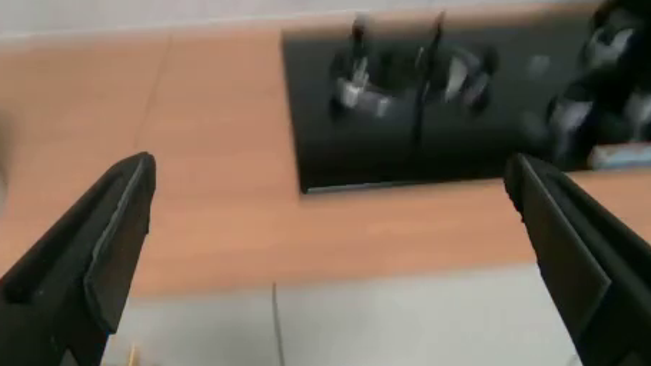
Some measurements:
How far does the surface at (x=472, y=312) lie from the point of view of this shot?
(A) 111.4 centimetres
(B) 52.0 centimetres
B
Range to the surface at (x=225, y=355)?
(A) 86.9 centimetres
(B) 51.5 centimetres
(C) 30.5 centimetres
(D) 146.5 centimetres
B
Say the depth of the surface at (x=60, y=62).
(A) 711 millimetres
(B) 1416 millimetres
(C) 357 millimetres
A
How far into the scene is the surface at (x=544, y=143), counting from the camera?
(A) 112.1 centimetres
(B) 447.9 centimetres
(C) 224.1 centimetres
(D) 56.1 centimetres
D
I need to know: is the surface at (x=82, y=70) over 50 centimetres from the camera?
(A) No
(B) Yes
B
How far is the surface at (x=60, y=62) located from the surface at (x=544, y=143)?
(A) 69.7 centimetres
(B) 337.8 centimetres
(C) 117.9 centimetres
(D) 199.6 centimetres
A
